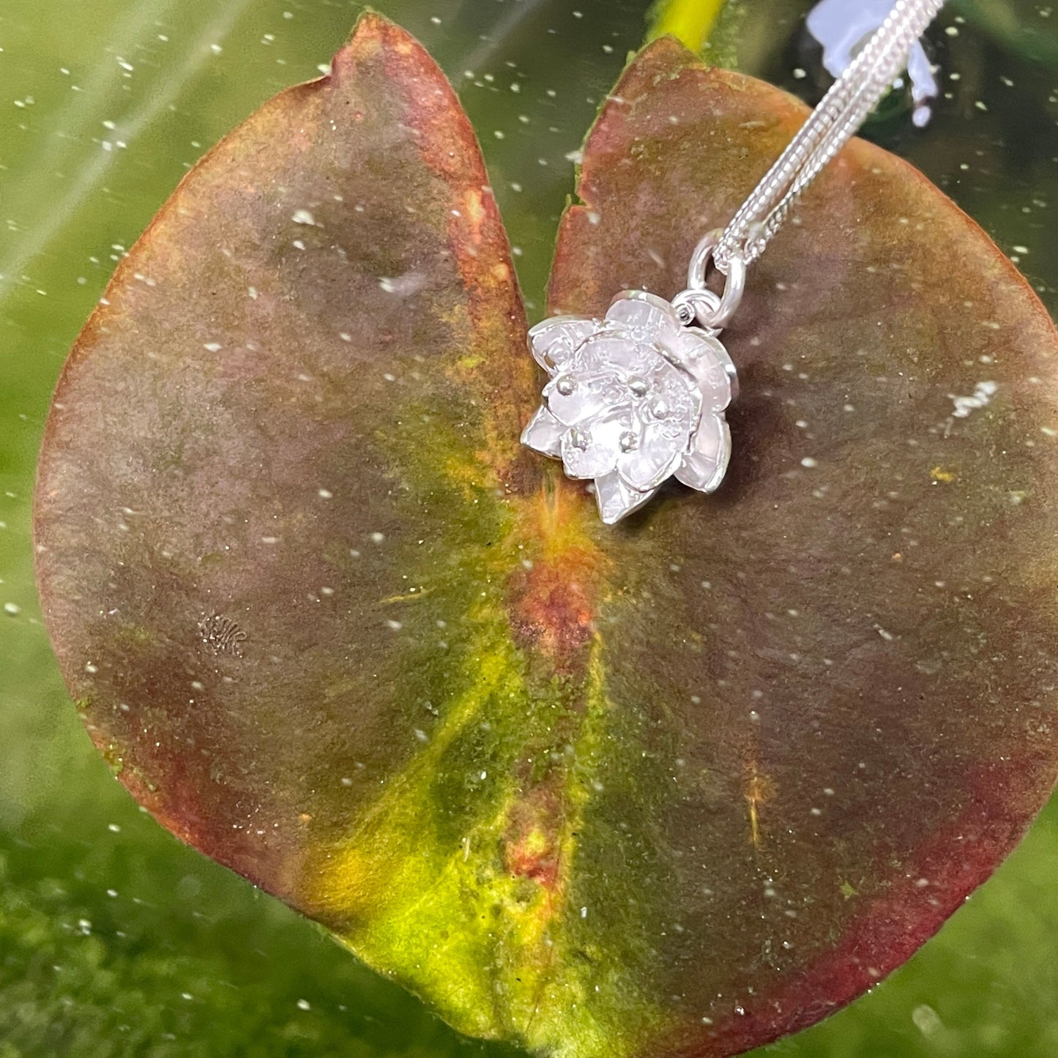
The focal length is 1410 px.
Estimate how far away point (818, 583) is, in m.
0.09
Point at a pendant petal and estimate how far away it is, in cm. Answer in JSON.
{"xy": [706, 455], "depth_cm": 8.5}
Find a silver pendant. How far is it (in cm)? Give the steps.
Pixel: (638, 392)
Edges: (600, 513), (714, 240)
Span in pixels = √((714 - 600)² + (513 - 240)²) = 296 px
Physical span ≈ 1.8 cm
Depth = focal length × physical span / span in pixels = 1410 × 1.8 / 296 = 8.6 cm
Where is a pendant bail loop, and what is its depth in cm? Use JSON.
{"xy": [703, 296], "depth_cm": 8.7}
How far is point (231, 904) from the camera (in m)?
0.11
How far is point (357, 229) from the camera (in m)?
0.09
